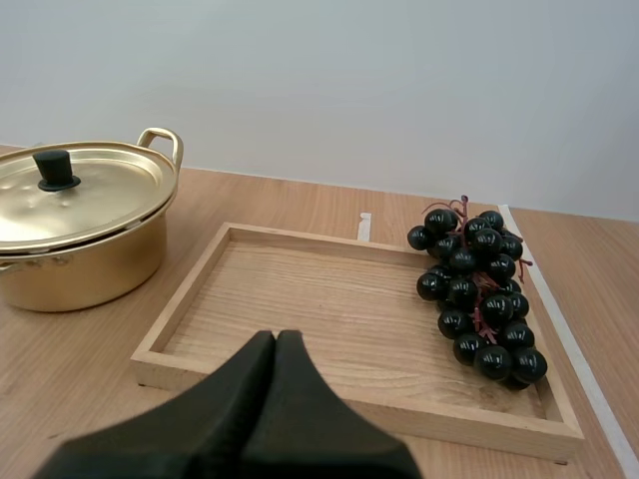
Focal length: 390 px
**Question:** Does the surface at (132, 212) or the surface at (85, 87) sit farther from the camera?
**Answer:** the surface at (85, 87)

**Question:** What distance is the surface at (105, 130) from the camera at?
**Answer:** 48.8 centimeters

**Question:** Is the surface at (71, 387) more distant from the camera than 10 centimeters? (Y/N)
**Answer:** Y

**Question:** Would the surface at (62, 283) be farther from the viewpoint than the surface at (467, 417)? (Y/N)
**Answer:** Y

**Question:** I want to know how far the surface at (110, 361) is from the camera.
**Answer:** 25.5 centimeters

